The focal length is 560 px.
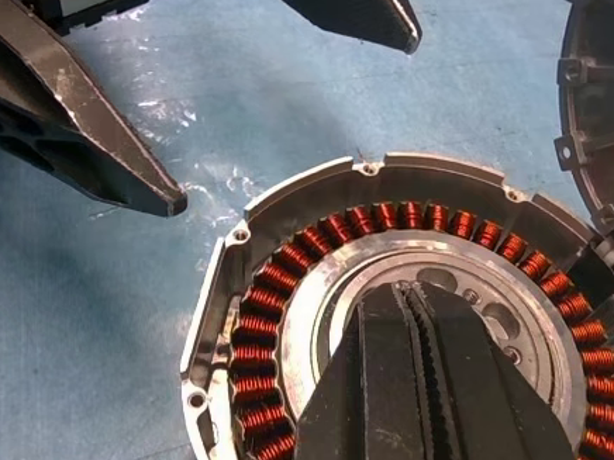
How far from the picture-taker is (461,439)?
60 millimetres

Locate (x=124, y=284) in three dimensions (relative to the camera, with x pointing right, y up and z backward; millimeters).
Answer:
(-46, -14, -143)

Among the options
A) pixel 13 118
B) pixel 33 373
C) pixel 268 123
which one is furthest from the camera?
pixel 268 123

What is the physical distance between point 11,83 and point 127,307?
0.060m

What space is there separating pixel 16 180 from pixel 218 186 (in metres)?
0.055

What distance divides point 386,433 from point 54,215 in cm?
12.0

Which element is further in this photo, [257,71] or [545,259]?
[257,71]

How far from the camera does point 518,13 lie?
23.6 centimetres

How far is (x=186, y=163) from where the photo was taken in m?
0.168

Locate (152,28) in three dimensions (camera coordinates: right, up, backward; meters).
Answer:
(-0.055, 0.072, -0.204)

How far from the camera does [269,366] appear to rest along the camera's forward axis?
106 millimetres

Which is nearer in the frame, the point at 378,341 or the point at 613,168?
the point at 378,341

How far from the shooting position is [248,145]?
0.176 metres

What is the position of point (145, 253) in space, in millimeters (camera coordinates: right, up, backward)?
(-42, -7, -149)

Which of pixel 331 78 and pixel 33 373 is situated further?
pixel 331 78

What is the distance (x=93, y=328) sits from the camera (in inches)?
5.29

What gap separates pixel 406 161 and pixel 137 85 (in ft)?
0.335

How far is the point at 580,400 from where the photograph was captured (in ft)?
0.339

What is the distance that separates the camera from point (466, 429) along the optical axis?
0.202 ft

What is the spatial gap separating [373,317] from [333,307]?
24 millimetres

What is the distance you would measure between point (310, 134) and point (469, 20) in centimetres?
10.0

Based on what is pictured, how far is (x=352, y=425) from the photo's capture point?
65 mm

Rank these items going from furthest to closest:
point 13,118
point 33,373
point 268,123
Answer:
point 268,123, point 33,373, point 13,118
